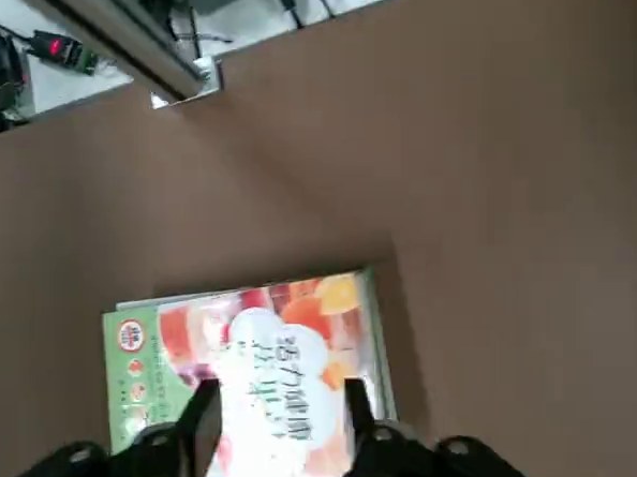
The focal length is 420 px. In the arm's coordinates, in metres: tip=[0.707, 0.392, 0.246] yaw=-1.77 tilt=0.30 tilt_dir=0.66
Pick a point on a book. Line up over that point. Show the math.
Book: pixel (282, 343)
Where the gripper would land: (350, 333)
Offset right in the picture ≈ -0.056 m
Offset up in the picture ≈ -0.009 m
Picture right, in the arm's axes = (cos(yaw), sin(yaw)) = (cos(-1.77), sin(-1.77)) = (-0.198, -0.980)
Picture up, in the arm's axes = (-sin(yaw), cos(yaw)) = (0.980, -0.198)
Move = offset right · picture right + offset up · picture up = -0.056 · (-0.198, -0.980) + (-0.009) · (0.980, -0.198) = (0.002, 0.057) m
New position = tip + move = (0.707, 0.392) + (0.002, 0.057) = (0.709, 0.449) m
Distance to move = √(0.002² + 0.057²) = 0.057 m
Lined up before the move (within 0.02 m)? 0.057 ≥ 0.02, so no
